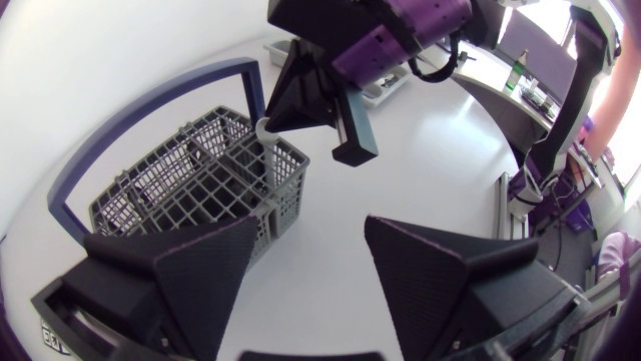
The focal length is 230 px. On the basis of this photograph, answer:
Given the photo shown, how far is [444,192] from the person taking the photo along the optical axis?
371 millimetres

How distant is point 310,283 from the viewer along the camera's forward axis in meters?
0.257

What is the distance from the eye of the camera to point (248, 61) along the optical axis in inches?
6.87

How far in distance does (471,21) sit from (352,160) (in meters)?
0.132

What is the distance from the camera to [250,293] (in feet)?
0.788

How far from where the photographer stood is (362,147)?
0.122 meters

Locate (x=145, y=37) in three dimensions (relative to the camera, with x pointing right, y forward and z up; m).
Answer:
(-0.442, 0.417, 0.337)

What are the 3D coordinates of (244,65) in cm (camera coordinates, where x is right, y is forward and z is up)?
(-5.6, 17.3, 8.2)

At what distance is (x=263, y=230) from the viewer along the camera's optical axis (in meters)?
0.227

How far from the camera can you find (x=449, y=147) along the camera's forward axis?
0.454m

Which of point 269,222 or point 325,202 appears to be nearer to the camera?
point 269,222

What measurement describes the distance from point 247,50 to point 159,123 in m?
0.407

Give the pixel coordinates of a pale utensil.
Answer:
(264, 135)

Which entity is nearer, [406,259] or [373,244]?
[406,259]

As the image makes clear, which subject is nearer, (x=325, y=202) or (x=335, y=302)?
(x=335, y=302)

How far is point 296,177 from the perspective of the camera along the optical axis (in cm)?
22.3

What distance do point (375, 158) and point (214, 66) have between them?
1.059 ft

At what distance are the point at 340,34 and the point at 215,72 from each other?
96 mm
